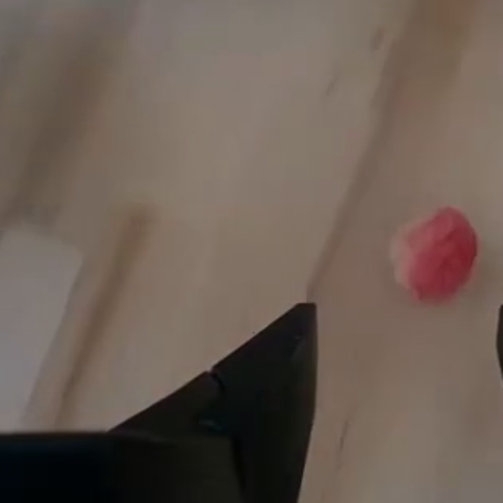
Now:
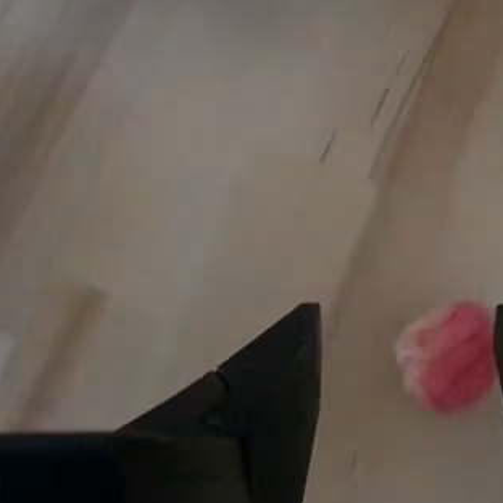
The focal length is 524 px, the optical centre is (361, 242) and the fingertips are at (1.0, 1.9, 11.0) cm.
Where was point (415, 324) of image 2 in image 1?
[406, 227]
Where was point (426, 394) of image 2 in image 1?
[412, 283]
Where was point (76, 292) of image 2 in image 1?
[132, 208]
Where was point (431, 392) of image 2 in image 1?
[416, 282]
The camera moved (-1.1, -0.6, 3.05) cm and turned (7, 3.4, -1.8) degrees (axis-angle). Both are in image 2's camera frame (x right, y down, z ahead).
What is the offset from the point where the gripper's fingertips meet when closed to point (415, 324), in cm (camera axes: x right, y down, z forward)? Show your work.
Match in image 1: (406, 227)
Lens distortion: small
Without the rotation = (406, 227) rotated by (-7, -3.4, 1.8) degrees = (374, 292)
Shift in x = 374 - 415 = -41 px
Pixels from centre = 374 - 361 = 13 px
Depth = (focal length * move right - pixels from centre * move ahead) / shift = (524 * (-1.1) - 13 * 3.05) / (-41) = (-576.4 - 39.65) / (-41) = -616.05 / (-41) = 15.0 cm
Right of the camera = (x - centre x) * depth / focal length = (415 - 361) * 15.0 / 524 = 1.5 cm
Down from the camera = (y - centre y) * depth / focal length = (324 - 242) * 15.0 / 524 = 2.3 cm
Offset = (right, down, depth) - fingertips = (1.5, 2.3, 15.0) - (1.0, 1.9, 11.0) = (0.5, 0.4, 4.0) cm
Is that point where the fingertips would close? no
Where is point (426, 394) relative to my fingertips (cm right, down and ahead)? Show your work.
Match in image 1: (412, 283)
Lens distortion: small
Without the rotation = (412, 283) rotated by (-7, -3.4, 1.8) degrees = (379, 349)
Shift in x = 379 - 426 = -47 px
Pixels from centre = 379 - 361 = 18 px
Depth = (focal length * move right - pixels from centre * move ahead) / shift = (524 * (-1.1) - 18 * 3.05) / (-47) = (-576.4 - 54.9) / (-47) = -631.3 / (-47) = 13.4 cm
Right of the camera = (x - centre x) * depth / focal length = (426 - 361) * 13.4 / 524 = 1.7 cm
Down from the camera = (y - centre y) * depth / focal length = (394 - 242) * 13.4 / 524 = 3.9 cm
Offset = (right, down, depth) - fingertips = (1.7, 3.9, 13.4) - (1.0, 1.9, 11.0) = (0.7, 2.0, 2.4) cm
Is that point where the fingertips would close? no
